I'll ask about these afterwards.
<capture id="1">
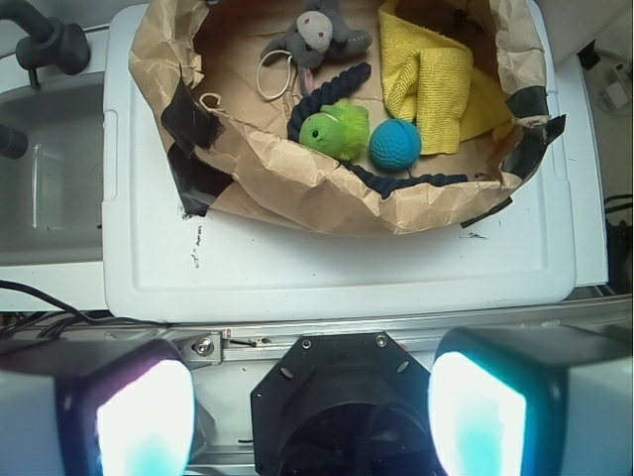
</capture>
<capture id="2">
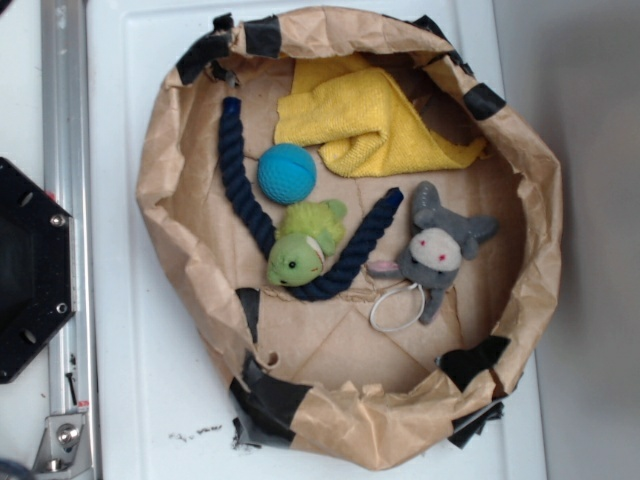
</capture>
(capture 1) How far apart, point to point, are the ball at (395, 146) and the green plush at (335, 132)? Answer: Approximately 4.8cm
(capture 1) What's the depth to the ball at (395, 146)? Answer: Approximately 25.0cm
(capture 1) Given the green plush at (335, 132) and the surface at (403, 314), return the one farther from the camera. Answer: The surface at (403, 314)
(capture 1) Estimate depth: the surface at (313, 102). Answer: Approximately 26.7cm
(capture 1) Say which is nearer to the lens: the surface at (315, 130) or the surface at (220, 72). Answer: The surface at (315, 130)
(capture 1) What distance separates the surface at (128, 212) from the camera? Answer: Approximately 29.1cm
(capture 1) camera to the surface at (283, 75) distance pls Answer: Approximately 29.6cm
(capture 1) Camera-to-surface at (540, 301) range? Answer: Approximately 28.1cm
